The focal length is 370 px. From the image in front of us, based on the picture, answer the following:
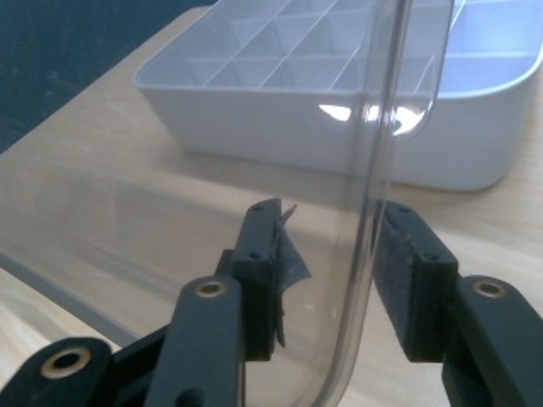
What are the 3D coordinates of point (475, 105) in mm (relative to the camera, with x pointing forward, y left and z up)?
(185, -107, 51)

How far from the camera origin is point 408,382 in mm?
177

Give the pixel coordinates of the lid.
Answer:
(145,170)

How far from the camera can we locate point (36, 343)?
28.6 centimetres

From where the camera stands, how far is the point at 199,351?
0.182ft

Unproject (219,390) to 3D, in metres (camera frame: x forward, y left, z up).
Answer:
(0.049, 0.007, -0.025)

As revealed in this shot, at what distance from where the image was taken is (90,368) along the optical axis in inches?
2.21

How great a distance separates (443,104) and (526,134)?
0.092 meters

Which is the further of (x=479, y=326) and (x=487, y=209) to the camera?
(x=487, y=209)

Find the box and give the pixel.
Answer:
(496,87)

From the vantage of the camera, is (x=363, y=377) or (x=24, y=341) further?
(x=24, y=341)

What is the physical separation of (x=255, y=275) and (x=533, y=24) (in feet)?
1.088

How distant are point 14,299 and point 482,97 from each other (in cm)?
38.4

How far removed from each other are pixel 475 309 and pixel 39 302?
0.344 m

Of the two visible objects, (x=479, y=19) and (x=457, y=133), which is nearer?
(x=457, y=133)

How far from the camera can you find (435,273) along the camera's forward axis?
71 millimetres

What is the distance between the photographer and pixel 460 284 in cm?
6.9

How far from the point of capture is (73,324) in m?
0.283

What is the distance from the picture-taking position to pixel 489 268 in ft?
0.637
